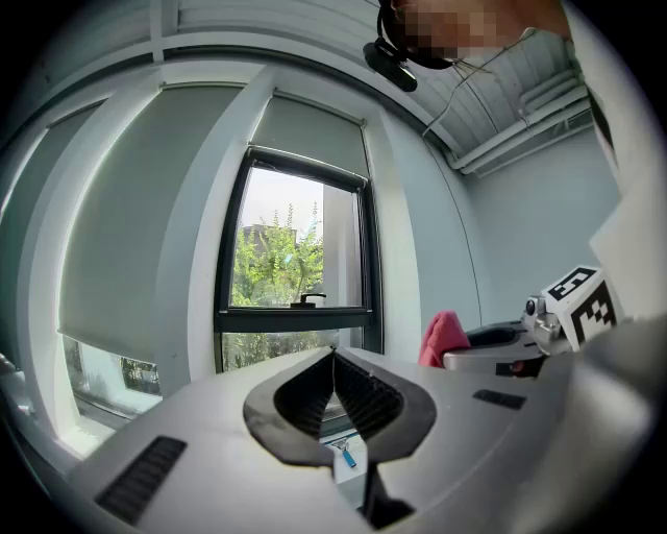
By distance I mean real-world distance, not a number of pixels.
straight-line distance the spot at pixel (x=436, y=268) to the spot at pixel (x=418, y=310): 25 cm.
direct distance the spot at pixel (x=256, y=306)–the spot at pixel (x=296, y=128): 106 cm.
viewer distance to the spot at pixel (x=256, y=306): 68 cm.
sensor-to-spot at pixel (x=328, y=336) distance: 82 cm.
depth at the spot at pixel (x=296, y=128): 77 cm.
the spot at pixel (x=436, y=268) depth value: 69 cm.
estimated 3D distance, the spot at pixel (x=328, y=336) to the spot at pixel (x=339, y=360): 78 cm.
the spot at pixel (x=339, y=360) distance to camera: 10 cm.
